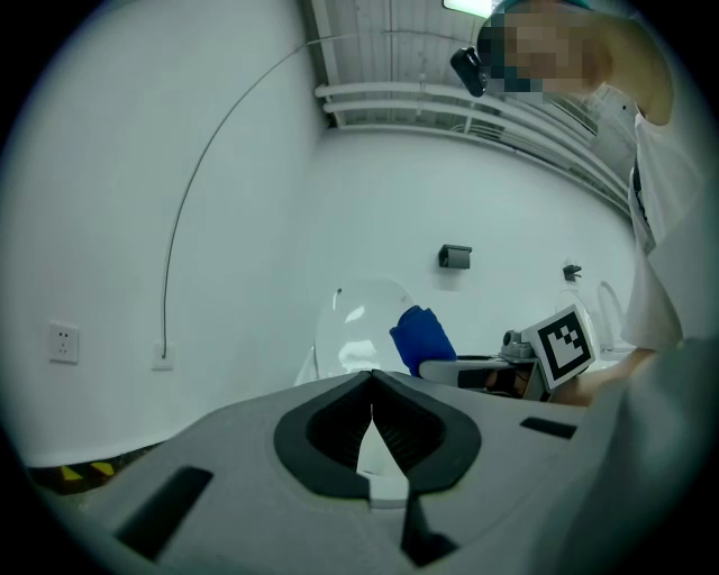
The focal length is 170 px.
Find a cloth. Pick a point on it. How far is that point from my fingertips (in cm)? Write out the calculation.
Where the fingertips would meet: at (374, 364), depth ≈ 11.0 cm
Cloth: at (422, 336), depth ≈ 19.4 cm
Ahead = object depth - fingertip depth = 19.4 - 11.0 = 8.4 cm
Right of the fingertips ≈ 6.4 cm
Down from the fingertips ≈ 0.6 cm
Straight-line distance = √(ahead² + right² + down²) = √(8.4² + 6.4² + 0.6²) = 10.6 cm
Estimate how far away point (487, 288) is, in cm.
89.9
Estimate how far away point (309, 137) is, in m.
1.199
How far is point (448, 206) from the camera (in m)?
1.064
